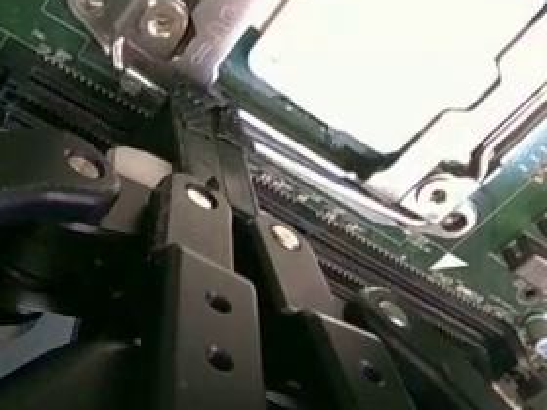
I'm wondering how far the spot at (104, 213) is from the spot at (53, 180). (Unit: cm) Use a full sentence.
A straight line from the spot at (53, 180) to the spot at (104, 213) would be 1.0 cm long.
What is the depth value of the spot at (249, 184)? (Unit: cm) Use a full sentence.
In this image, the depth of the spot at (249, 184) is roughly 14.0 cm.
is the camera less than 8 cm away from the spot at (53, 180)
no
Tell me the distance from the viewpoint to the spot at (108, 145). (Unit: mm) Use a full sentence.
From the lens, the spot at (108, 145) is about 161 mm away.
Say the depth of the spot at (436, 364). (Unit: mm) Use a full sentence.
From the viewpoint of this photo, the spot at (436, 364) is 117 mm away.
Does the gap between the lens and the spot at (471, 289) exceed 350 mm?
no
